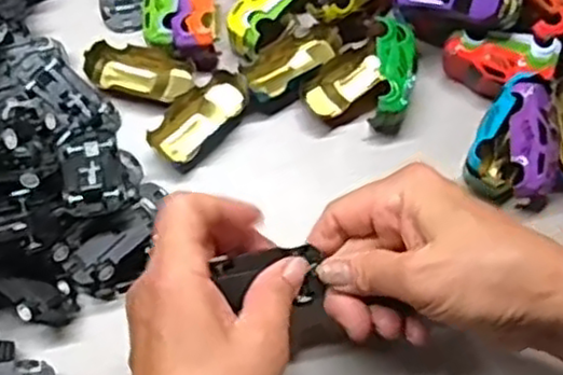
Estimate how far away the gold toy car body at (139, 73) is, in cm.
43.9
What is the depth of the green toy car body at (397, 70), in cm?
43.4
